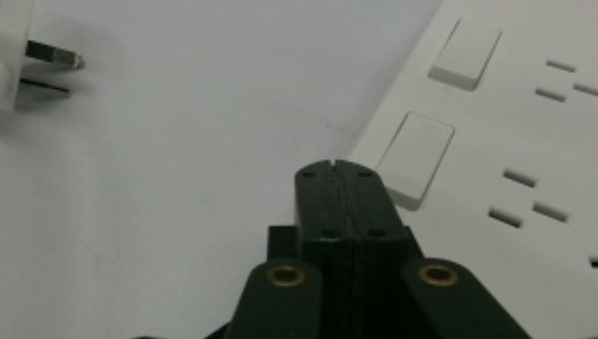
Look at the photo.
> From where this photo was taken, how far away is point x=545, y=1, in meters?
0.153 meters
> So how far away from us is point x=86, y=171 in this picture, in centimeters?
15.7 centimeters
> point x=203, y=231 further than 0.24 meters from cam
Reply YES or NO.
NO
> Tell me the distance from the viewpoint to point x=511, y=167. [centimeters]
12.0 centimeters
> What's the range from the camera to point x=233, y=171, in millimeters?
153 millimeters
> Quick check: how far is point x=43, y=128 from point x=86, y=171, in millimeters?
29 millimeters
